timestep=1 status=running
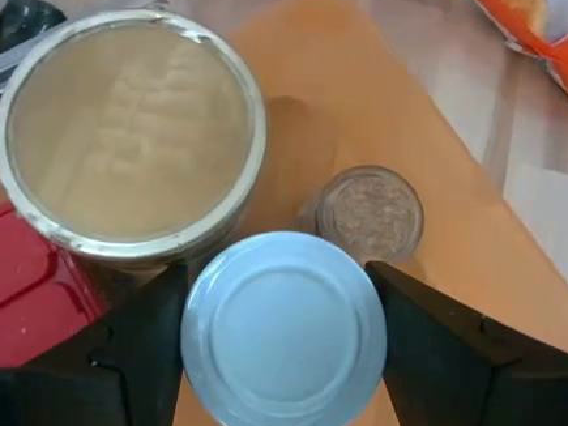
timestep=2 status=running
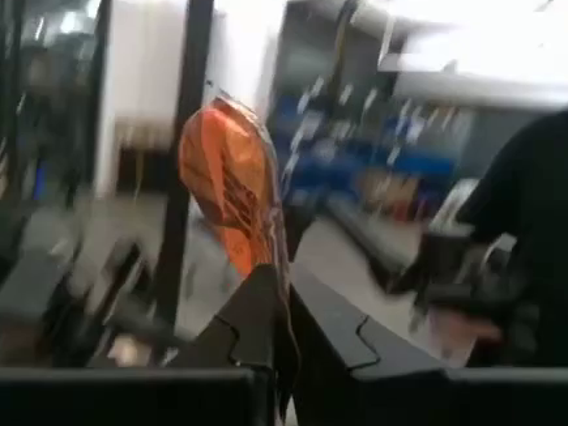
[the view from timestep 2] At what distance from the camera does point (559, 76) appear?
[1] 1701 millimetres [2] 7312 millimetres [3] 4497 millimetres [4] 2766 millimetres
3
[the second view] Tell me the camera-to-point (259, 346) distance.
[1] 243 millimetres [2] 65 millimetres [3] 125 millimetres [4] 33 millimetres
2
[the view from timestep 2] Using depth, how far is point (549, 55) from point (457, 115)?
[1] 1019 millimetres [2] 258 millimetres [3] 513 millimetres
1
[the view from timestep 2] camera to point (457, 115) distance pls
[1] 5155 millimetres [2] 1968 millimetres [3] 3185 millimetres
1
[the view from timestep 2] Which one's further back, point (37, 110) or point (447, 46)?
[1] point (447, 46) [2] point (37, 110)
1
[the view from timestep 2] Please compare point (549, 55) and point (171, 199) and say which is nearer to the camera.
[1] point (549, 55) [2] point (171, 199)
2
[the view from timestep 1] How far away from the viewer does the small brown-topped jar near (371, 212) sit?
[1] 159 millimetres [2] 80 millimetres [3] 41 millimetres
1
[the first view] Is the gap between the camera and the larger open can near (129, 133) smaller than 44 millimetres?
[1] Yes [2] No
2
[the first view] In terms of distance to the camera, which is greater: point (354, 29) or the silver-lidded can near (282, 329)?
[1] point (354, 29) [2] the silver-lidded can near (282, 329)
1
